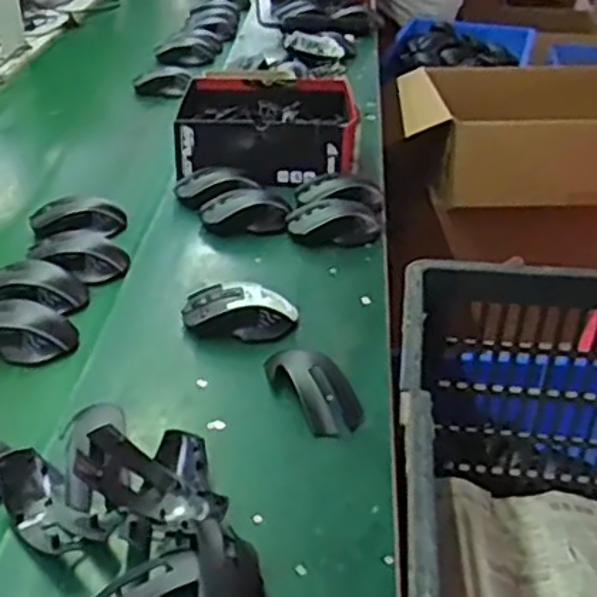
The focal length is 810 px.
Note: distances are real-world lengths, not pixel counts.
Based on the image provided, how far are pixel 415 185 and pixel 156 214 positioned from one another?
1062 mm

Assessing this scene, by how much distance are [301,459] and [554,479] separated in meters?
0.408

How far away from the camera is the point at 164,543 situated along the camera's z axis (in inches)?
23.33

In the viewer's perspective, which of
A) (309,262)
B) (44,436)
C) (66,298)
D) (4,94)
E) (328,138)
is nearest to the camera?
(44,436)

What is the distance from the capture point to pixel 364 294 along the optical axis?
2.960 feet

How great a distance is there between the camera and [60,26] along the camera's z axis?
1803mm

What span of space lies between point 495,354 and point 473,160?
3.119 feet

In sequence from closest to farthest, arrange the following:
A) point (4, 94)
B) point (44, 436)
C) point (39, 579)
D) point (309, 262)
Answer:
point (39, 579)
point (44, 436)
point (309, 262)
point (4, 94)

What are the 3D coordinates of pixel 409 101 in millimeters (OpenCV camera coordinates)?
(251, -448, 1873)

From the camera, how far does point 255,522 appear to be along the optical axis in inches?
24.53

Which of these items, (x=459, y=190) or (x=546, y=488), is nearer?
(x=546, y=488)

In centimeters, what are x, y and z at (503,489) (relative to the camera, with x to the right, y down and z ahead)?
(24.1, 22.6, 96.9)

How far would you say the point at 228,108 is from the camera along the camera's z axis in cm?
119.0

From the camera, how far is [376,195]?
1.071 meters

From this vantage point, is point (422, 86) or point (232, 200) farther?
point (422, 86)

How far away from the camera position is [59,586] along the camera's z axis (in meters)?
0.575

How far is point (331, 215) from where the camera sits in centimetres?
99.0

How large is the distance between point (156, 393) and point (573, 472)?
0.504 m

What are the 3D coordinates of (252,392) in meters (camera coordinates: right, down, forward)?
(-0.043, 0.089, 0.759)

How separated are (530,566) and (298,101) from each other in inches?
28.92

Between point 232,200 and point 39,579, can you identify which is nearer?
point 39,579

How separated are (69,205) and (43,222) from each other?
3.9 cm

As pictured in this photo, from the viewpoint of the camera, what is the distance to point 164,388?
2.504ft
